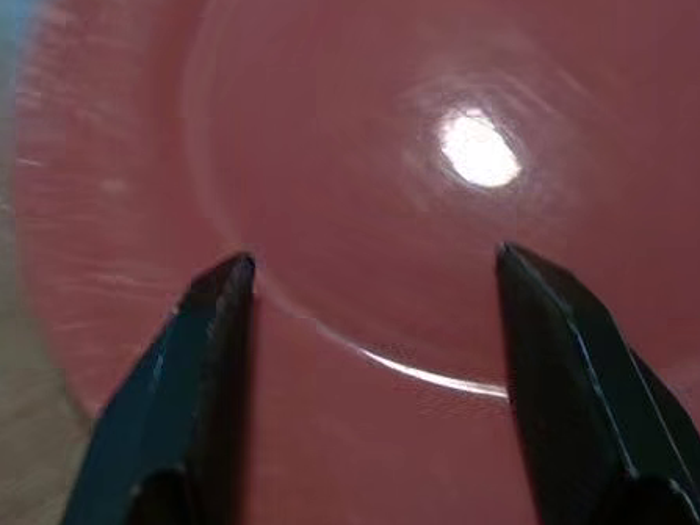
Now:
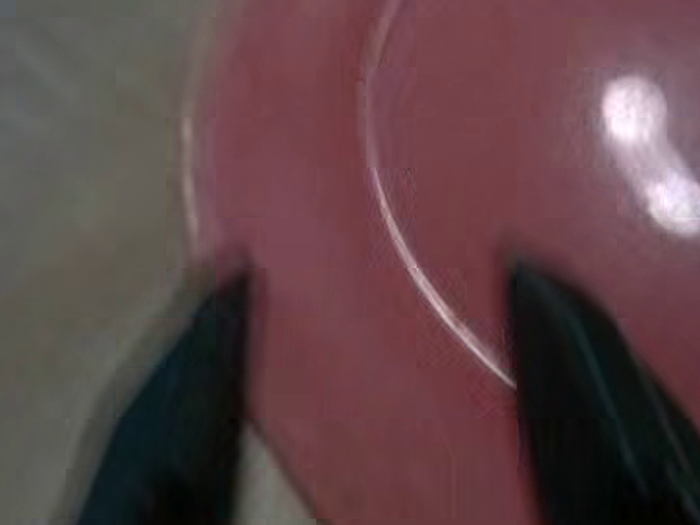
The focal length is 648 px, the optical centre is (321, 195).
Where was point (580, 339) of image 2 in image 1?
on the gripper
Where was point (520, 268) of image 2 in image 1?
on the gripper
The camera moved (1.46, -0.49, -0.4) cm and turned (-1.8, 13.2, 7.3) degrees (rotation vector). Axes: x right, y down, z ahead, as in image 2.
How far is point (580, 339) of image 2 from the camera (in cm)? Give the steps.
In image 1: it moves with the camera, so can't triangulate
Depth: about 7.9 cm
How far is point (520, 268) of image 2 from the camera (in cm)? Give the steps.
In image 1: it moves with the camera, so can't triangulate
Depth: about 10.3 cm
